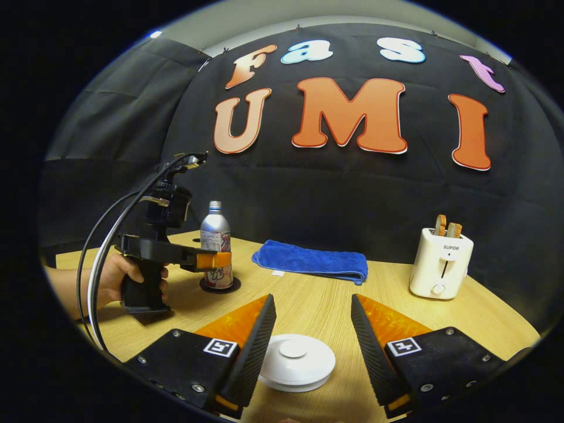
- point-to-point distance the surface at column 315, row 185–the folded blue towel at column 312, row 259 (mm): 265
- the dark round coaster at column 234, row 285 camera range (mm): 399
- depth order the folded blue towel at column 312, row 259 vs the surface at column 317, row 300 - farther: folded blue towel at column 312, row 259
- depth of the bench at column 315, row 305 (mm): 326
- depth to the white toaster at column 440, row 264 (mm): 266
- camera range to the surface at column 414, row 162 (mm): 437
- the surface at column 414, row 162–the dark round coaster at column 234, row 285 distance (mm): 617
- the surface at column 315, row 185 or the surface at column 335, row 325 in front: surface at column 335, row 325
